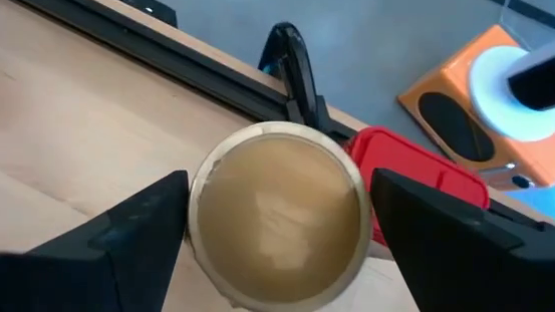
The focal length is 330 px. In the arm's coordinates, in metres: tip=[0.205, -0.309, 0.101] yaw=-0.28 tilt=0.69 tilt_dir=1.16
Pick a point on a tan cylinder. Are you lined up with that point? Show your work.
Tan cylinder: at (280, 212)
Going straight down, the gripper lands at: (279, 187)
Offset right in the picture ≈ -0.001 m
Offset up in the picture ≈ -0.009 m
Picture right, in the arm's axes = (cos(yaw), sin(yaw)) = (cos(-0.28), sin(-0.28)) = (0.961, -0.276)
Picture up, in the arm's axes = (-sin(yaw), cos(yaw)) = (0.276, 0.961)
Move = offset right × picture right + offset up × picture up = -0.001 × (0.961, -0.276) + (-0.009) × (0.276, 0.961) = (-0.003, -0.008) m
New position = tip + move = (0.205, -0.309) + (-0.003, -0.008) = (0.202, -0.317) m
Distance to move = √((-0.003)² + (-0.008)²) = 0.009 m
Lined up (within 0.02 m)? 0.009 < 0.02, so yes
